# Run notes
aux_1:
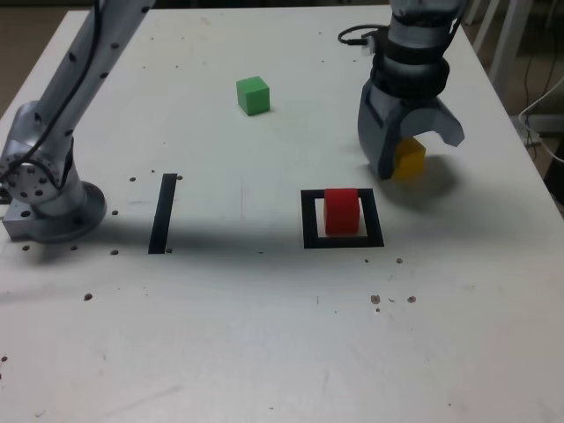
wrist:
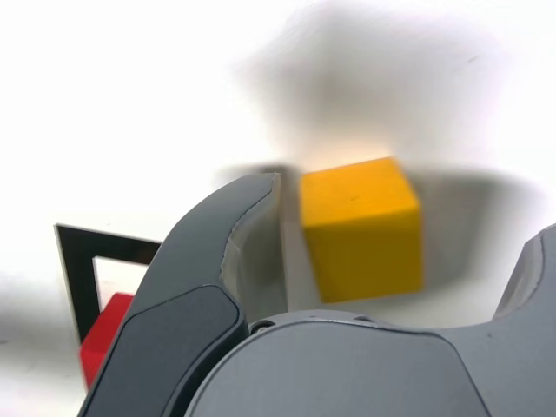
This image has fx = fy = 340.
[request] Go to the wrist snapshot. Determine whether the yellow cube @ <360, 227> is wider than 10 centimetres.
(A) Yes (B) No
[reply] B
